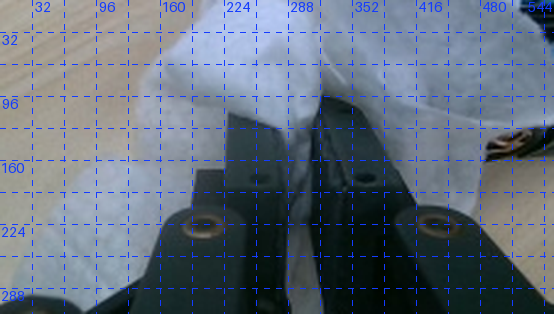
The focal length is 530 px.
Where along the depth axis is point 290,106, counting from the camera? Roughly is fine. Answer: 8 cm.
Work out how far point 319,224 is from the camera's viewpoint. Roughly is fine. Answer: 8 cm.
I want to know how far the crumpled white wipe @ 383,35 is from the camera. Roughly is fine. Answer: 8 cm.
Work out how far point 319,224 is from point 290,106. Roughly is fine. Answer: 2 cm.
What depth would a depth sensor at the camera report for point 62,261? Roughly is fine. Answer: 9 cm.
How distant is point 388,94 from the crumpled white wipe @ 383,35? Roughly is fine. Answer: 1 cm.
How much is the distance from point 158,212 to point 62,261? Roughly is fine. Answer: 2 cm.
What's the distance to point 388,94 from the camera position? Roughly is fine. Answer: 8 cm.
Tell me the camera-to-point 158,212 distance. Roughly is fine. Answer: 9 cm.
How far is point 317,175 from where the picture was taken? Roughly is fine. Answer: 8 cm.
